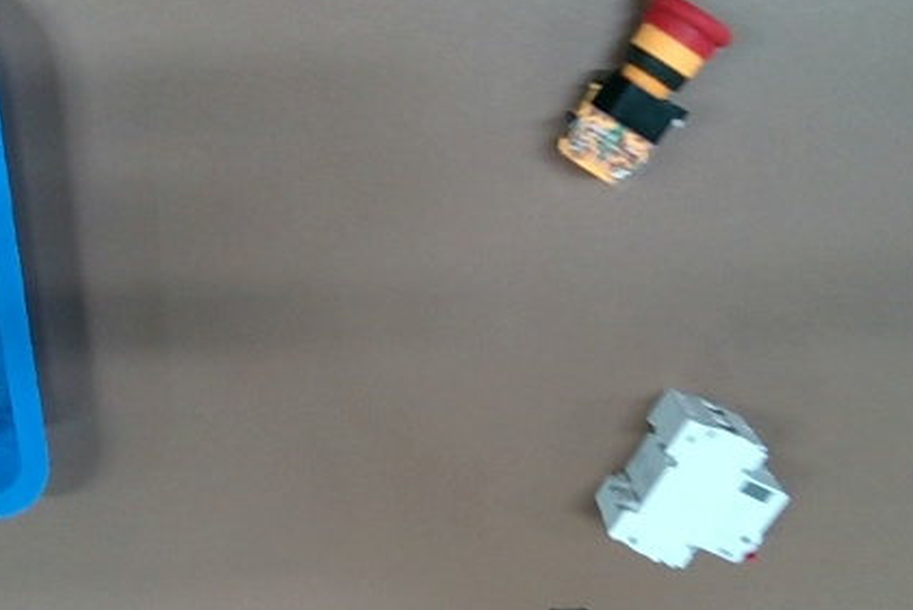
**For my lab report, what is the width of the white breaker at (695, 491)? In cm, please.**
Close to 7.1cm.

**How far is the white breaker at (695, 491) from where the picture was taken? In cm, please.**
The depth is 40.4cm.

